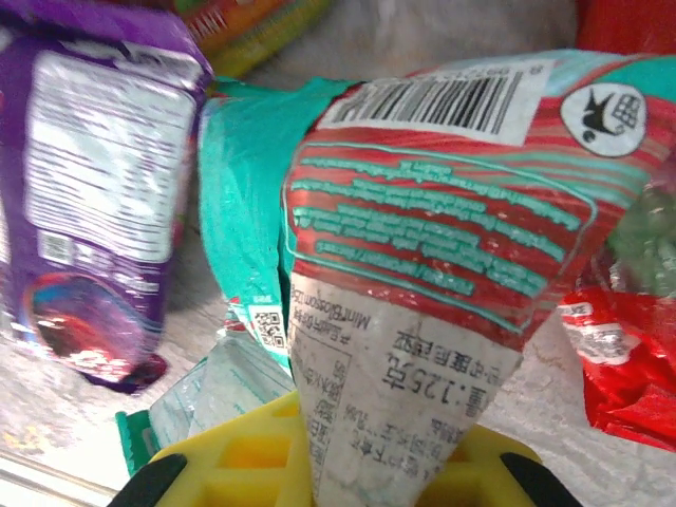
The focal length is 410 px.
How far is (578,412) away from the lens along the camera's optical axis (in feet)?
0.542

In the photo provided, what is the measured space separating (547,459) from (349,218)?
0.170 meters

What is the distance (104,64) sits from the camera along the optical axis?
136mm

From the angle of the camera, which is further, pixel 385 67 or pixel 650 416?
pixel 385 67

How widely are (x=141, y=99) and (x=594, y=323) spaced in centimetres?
15.7

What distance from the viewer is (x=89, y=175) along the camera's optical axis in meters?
0.143

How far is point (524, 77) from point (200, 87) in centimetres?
10.6

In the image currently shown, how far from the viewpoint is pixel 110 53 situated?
13.6cm

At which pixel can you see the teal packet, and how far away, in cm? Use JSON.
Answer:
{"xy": [245, 190], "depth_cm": 8.3}

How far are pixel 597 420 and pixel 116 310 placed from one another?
17.7 cm

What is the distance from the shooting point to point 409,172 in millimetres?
61

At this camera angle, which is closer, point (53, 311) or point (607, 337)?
point (607, 337)

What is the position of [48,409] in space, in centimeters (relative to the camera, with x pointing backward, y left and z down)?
(-23.6, 16.8, 9.0)

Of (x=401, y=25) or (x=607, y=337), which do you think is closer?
(x=607, y=337)

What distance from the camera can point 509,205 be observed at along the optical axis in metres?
0.054

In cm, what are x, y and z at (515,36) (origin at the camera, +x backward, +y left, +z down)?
(-13.8, -6.0, -7.4)

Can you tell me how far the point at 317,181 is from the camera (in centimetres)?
6.6

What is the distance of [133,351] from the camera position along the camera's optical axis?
162 millimetres
